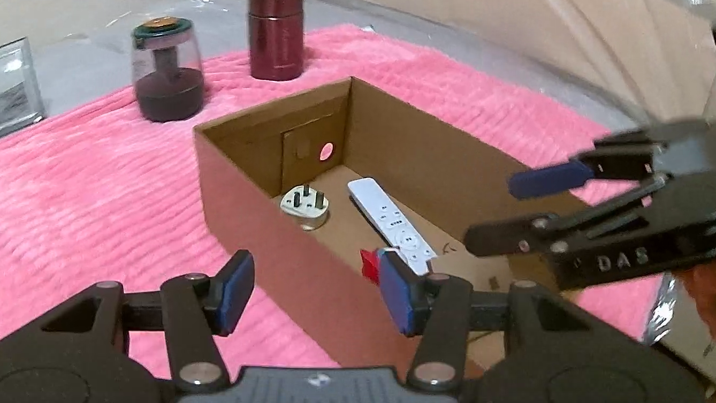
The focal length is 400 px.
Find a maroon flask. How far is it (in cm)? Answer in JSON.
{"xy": [276, 12], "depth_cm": 71.9}
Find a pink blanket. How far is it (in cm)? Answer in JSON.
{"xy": [59, 207], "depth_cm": 44.2}
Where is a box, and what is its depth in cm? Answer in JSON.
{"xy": [442, 176], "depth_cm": 42.8}
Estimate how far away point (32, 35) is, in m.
1.01
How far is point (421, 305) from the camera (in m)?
0.10
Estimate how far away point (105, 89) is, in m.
0.76
